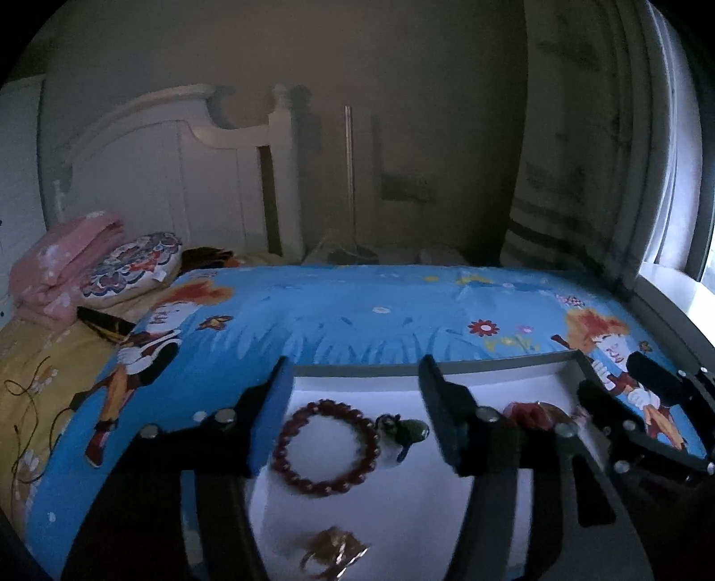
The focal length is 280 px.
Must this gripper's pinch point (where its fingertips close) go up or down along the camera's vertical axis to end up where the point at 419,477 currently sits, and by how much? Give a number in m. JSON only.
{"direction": "down", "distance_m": 0.095}

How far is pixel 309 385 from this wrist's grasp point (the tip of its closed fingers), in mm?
113

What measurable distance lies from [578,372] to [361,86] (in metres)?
0.88

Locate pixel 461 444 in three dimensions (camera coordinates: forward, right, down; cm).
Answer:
(6.7, 3.0, 4.4)

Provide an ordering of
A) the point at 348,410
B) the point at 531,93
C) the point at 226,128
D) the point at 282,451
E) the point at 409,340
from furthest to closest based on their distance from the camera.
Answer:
the point at 226,128, the point at 531,93, the point at 409,340, the point at 348,410, the point at 282,451

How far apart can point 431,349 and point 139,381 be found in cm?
33.1

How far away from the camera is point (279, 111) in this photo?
66.4cm

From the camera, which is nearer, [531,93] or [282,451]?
[282,451]

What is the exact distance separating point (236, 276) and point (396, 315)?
0.27 meters

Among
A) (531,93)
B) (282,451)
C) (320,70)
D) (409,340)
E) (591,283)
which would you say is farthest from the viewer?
(320,70)

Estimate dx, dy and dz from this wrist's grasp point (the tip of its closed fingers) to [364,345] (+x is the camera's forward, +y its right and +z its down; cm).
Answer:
(16.3, 0.9, 2.0)

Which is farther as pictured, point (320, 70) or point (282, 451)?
point (320, 70)

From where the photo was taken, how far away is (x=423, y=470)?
0.542 feet

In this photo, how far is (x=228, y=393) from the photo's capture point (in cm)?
23.2

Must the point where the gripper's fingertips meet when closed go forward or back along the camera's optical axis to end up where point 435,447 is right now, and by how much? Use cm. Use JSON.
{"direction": "forward", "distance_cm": 5.0}

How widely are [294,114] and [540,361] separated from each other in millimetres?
871

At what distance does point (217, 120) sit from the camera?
2.340ft

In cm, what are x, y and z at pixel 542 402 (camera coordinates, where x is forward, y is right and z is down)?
(20.1, 17.4, 10.1)

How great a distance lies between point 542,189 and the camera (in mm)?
526

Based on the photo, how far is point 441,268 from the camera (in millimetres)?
441

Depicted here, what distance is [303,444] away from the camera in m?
0.19

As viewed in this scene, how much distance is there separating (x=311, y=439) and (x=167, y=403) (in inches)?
6.06

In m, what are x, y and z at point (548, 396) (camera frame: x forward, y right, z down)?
(0.205, 0.185, 0.099)

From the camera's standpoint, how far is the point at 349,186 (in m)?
0.77

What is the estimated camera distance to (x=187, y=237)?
0.90m

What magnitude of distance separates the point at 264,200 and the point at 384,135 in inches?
17.30

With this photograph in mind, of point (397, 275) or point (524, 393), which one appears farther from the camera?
point (397, 275)
